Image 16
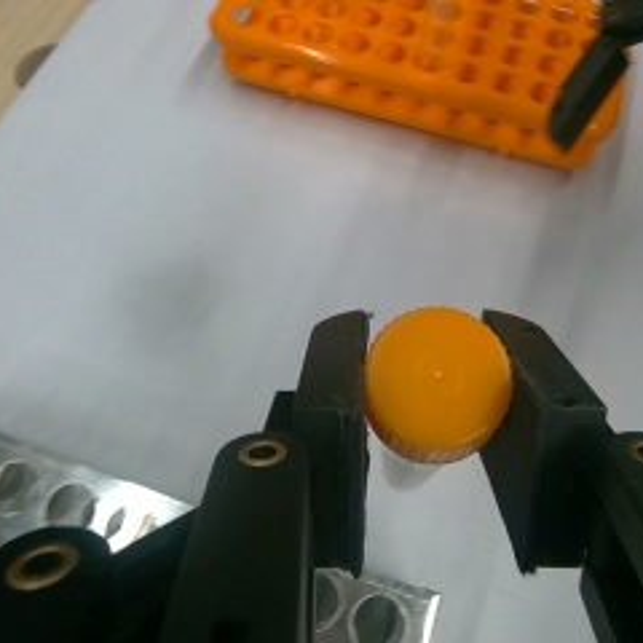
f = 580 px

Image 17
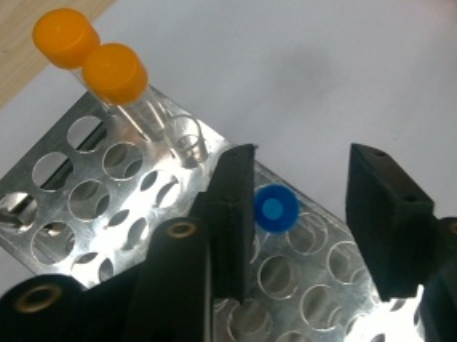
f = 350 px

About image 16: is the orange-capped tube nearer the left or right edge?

right

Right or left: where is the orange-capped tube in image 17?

left

